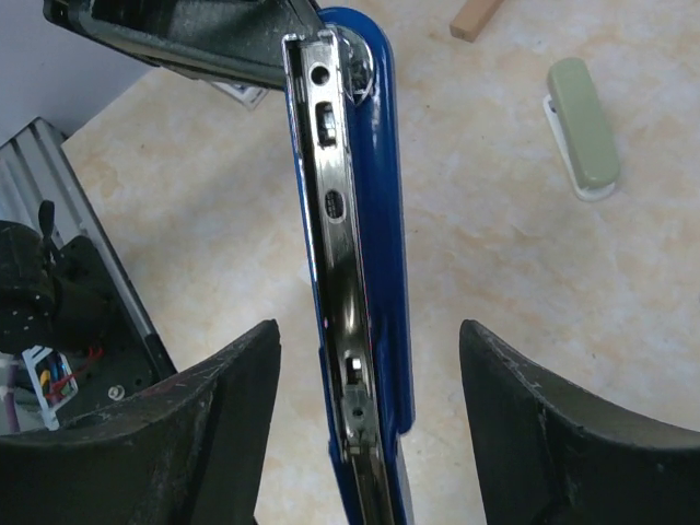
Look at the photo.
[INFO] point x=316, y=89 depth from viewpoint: 4.6 inches
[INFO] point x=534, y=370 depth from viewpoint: 3.9 inches
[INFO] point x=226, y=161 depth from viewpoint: 19.7 inches
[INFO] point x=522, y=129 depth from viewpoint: 16.0 inches
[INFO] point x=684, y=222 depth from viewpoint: 13.3 inches
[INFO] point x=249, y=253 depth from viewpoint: 17.9 inches
